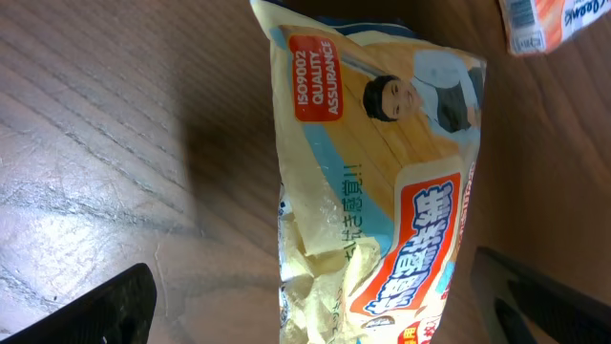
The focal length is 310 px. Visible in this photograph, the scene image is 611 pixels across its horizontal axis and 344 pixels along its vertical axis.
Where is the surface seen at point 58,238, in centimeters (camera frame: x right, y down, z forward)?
(-11.1, 3.1, 13.9)

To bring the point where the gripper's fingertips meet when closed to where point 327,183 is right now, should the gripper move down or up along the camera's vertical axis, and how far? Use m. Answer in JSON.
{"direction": "up", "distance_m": 0.030}

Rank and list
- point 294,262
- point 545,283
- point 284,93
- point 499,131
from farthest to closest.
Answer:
point 499,131 → point 294,262 → point 284,93 → point 545,283

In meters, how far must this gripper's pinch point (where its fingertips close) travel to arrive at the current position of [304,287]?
0.039

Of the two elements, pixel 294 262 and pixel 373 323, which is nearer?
pixel 294 262

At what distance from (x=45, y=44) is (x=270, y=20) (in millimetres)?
96

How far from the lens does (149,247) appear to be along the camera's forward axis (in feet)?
0.499

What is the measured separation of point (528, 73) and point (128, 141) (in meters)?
0.244

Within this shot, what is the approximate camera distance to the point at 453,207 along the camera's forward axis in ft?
0.452

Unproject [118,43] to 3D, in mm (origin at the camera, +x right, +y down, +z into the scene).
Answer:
(-78, -54, 131)

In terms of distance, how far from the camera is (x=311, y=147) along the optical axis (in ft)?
0.348

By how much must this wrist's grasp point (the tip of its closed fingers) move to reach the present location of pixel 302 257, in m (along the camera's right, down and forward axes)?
(0.000, 0.001, 0.035)

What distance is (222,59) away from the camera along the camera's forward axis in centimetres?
14.5

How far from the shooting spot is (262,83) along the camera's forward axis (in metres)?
0.153

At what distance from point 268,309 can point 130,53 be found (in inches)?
5.90

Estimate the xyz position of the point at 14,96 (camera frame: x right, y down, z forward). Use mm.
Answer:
(-116, -30, 124)

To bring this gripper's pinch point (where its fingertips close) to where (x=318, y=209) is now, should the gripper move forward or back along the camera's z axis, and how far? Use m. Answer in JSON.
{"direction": "forward", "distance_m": 0.022}

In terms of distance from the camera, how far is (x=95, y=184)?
0.139 meters

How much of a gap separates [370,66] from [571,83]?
0.202 metres

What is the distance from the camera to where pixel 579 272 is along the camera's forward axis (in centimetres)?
27.1

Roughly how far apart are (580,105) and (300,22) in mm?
240

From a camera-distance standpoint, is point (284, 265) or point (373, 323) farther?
point (373, 323)

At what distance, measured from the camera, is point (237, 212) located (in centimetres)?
16.2

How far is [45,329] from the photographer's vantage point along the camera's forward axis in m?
0.060

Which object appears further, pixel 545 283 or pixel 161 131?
pixel 161 131

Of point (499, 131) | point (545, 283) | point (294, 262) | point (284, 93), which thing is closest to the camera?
point (545, 283)

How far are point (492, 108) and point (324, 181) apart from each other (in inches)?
6.08
